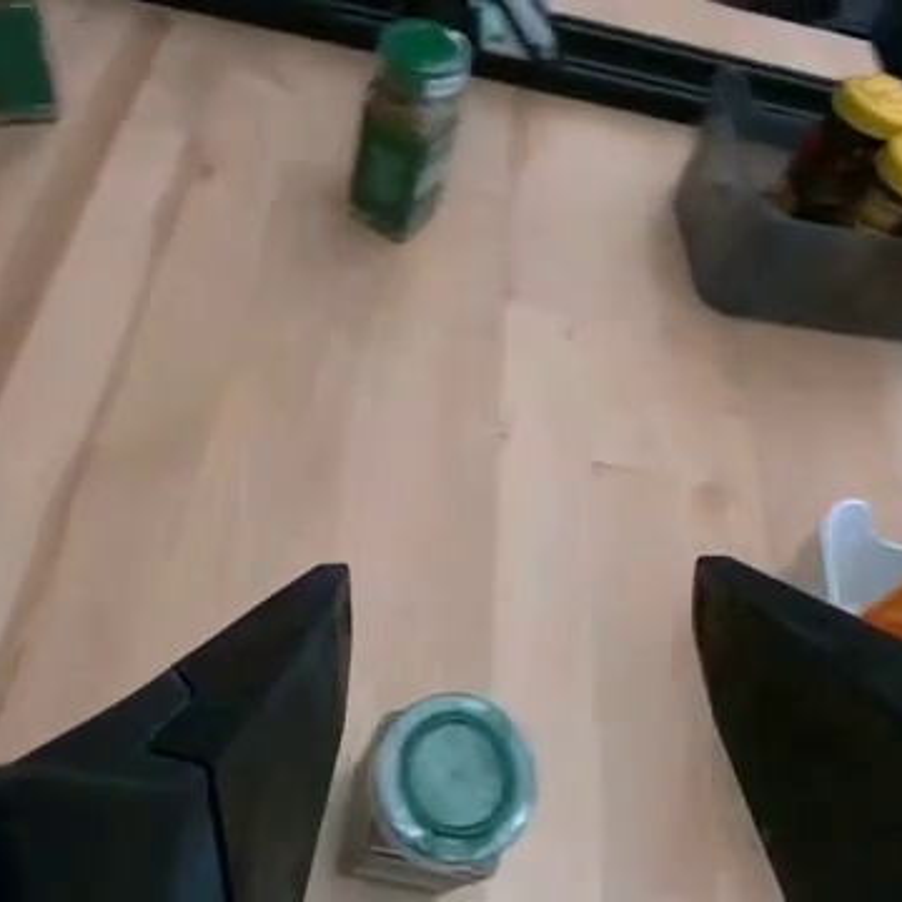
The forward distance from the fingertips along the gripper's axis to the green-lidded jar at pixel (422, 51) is 0.34 m.
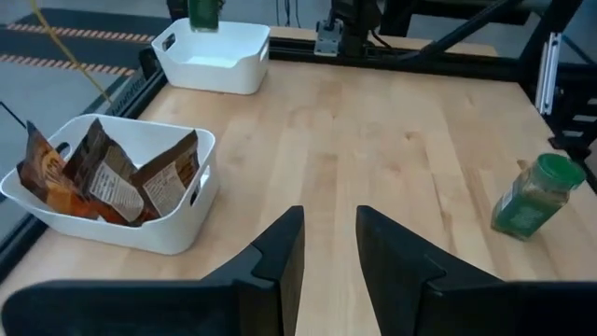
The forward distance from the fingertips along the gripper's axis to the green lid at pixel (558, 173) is 0.20 m.
